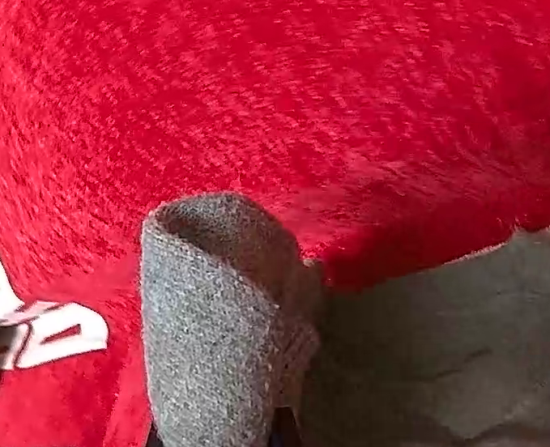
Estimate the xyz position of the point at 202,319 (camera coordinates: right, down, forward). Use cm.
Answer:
(-1.5, 2.0, 10.1)

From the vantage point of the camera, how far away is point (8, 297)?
17.00 inches

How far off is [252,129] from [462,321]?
0.379 feet

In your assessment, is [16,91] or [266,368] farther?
[16,91]

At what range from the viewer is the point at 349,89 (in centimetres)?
15.9

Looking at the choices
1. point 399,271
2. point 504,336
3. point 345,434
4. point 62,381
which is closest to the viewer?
point 504,336

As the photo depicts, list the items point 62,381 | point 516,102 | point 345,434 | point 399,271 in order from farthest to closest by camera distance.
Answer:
point 62,381, point 399,271, point 345,434, point 516,102

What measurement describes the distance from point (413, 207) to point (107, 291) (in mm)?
263

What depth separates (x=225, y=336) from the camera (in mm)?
100

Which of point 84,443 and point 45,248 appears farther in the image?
point 84,443

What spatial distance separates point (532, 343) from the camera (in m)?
0.17

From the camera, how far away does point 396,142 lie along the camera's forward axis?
168mm

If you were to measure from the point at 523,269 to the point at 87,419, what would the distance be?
386 millimetres

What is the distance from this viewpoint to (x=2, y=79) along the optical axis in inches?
8.73

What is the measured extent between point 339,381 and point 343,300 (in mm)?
45

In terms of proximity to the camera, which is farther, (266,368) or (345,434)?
(345,434)

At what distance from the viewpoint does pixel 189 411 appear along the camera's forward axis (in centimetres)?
9.6

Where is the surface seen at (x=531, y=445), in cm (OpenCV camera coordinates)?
(9.2, 7.3, 14.5)

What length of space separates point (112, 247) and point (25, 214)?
73mm

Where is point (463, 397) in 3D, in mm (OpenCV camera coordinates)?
(75, 64, 176)

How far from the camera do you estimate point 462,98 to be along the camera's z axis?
0.15 meters

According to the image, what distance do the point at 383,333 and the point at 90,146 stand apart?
16.0 cm

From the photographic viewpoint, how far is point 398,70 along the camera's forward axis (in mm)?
147
